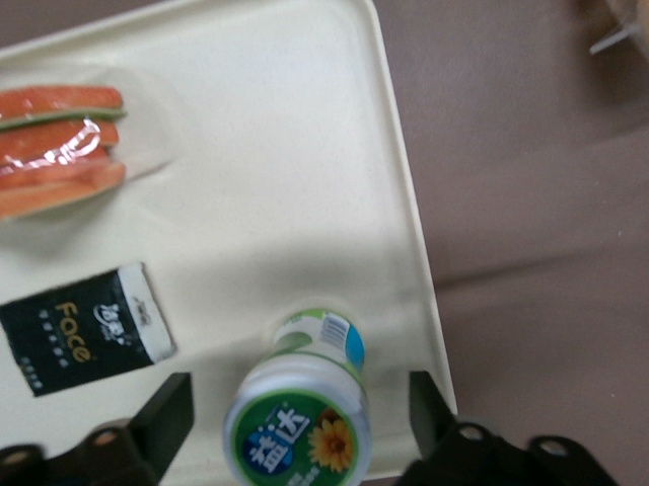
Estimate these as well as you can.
**Question:** closer to the fingers: the green gum seen at 298,425 or the cream tray seen at 284,201
A) the green gum
B) the cream tray
**Answer:** A

